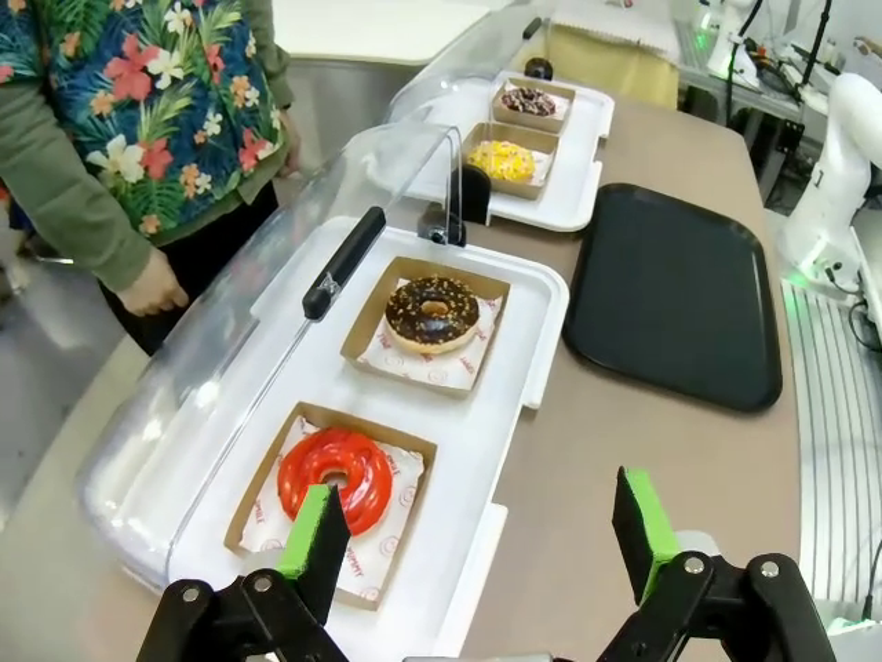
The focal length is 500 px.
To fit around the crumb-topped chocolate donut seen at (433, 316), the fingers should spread 3.5 inches.
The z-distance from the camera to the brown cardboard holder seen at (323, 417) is 16.6 inches.
